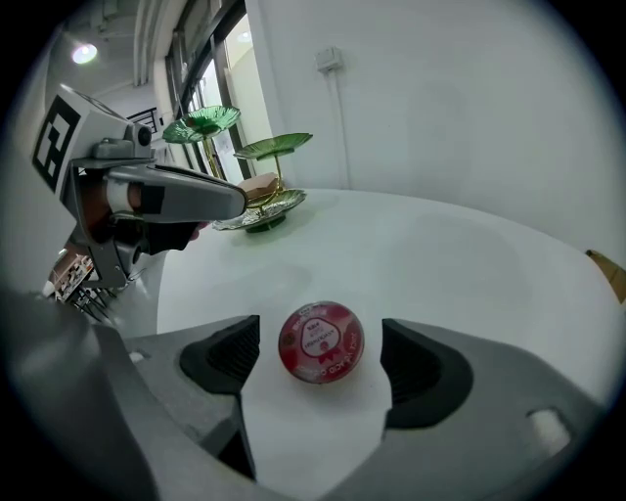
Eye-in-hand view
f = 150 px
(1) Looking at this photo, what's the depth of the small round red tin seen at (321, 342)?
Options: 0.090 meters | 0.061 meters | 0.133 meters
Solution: 0.090 meters
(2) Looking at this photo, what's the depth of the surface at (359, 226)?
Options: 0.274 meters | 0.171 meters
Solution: 0.274 meters
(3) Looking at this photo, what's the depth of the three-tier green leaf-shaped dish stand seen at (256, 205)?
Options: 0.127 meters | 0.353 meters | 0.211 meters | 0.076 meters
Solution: 0.353 meters
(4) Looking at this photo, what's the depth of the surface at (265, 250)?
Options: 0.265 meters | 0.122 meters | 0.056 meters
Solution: 0.265 meters
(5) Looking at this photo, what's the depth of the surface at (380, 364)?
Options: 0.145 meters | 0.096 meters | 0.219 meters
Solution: 0.096 meters
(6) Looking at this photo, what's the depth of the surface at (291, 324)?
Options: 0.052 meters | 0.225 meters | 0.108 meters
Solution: 0.108 meters
